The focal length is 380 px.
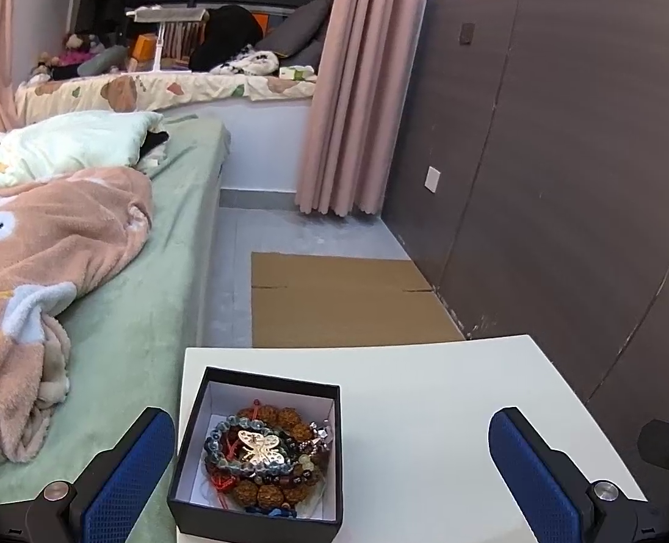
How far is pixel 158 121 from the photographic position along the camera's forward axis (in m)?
0.980

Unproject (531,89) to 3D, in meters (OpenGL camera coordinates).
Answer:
(0.563, 0.532, -0.883)

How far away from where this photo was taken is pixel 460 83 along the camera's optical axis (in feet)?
4.051

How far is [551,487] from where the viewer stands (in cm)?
6.5

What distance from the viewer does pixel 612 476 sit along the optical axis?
0.273m

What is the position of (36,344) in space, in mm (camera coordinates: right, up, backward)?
(-271, -60, -259)

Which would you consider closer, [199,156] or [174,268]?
[174,268]

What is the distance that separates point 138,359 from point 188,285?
0.564ft

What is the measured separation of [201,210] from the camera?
712mm

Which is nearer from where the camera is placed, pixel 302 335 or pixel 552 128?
pixel 552 128

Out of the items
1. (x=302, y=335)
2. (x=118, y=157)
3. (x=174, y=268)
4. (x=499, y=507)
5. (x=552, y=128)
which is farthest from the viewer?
(x=302, y=335)

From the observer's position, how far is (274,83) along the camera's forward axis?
1.544 meters

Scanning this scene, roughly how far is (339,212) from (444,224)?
57.2 cm

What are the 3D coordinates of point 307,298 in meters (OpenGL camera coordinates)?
(-0.090, -0.088, -1.252)

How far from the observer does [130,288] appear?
433 mm

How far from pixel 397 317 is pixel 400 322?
0.025 meters

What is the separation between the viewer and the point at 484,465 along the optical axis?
291 millimetres

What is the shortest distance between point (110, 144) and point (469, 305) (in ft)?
3.712

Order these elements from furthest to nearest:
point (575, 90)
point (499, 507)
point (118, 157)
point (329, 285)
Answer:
point (329, 285) > point (575, 90) > point (118, 157) > point (499, 507)

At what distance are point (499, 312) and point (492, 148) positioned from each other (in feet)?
1.700

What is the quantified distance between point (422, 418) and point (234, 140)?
1.602m

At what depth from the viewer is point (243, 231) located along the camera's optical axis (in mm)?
1602
